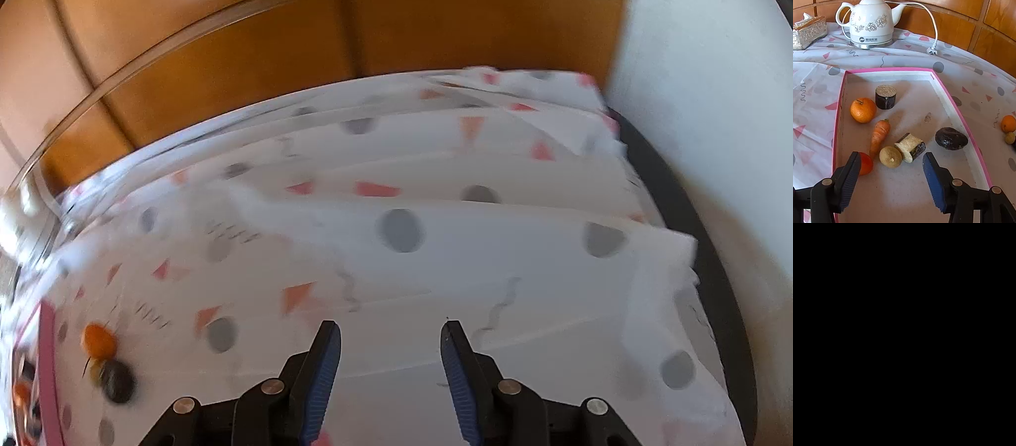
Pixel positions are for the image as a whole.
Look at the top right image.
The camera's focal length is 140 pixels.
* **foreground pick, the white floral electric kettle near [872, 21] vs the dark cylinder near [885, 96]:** dark cylinder
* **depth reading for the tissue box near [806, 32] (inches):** 15.3
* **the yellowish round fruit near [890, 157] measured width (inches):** 1.1
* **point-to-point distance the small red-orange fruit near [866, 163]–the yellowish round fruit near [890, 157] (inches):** 1.2
